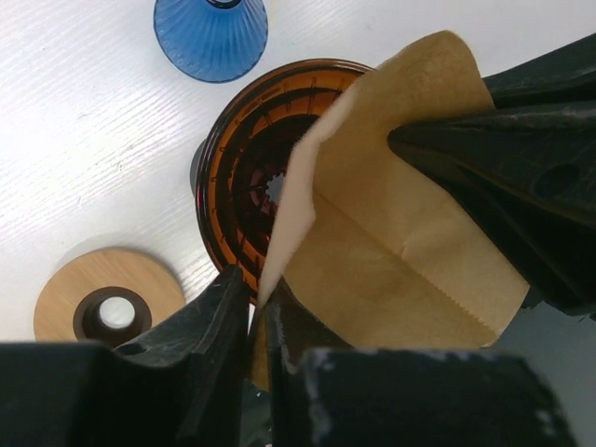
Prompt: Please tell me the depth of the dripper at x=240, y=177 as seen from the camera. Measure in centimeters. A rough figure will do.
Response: About 16 centimetres

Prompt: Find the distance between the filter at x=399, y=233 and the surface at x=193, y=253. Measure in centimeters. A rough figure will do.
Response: About 24 centimetres

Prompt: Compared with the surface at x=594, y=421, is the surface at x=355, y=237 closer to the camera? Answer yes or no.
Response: Yes

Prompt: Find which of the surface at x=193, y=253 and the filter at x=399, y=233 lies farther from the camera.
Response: The surface at x=193, y=253

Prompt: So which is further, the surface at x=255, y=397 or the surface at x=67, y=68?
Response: The surface at x=255, y=397

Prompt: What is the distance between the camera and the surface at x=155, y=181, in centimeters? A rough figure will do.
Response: About 34 centimetres

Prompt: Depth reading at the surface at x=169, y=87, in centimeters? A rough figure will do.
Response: About 33 centimetres

